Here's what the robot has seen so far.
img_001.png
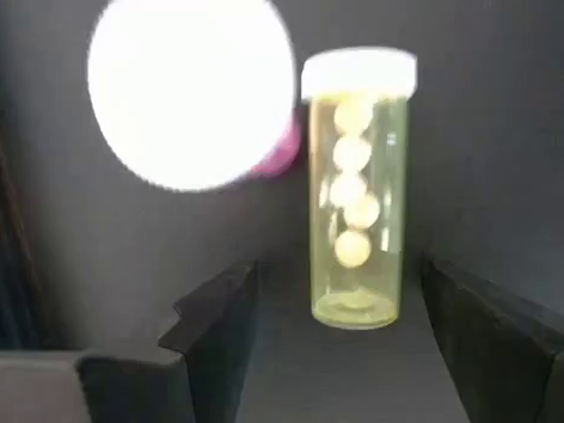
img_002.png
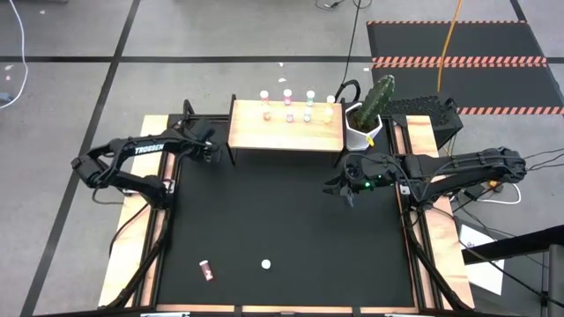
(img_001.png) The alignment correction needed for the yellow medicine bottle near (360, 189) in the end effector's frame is 3 millimeters to the right and 29 millimeters up.
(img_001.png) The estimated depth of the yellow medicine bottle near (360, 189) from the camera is 92 millimeters.
